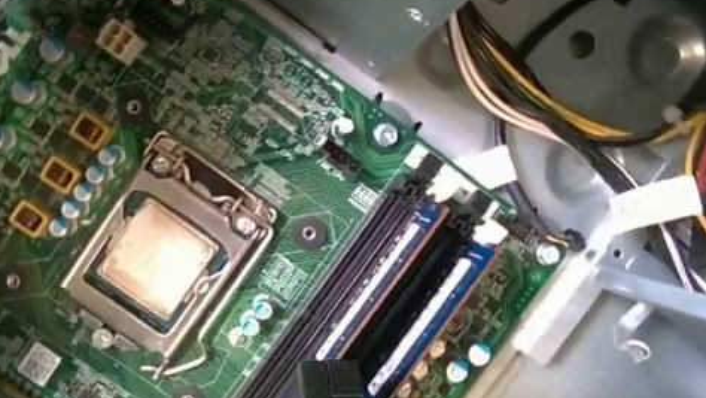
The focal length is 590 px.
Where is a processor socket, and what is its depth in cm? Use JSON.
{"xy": [182, 239], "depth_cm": 20.3}
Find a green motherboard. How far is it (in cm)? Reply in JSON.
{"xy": [96, 90], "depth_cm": 20.3}
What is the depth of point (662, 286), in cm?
18.2
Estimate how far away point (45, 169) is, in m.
0.198
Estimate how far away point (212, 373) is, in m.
0.212
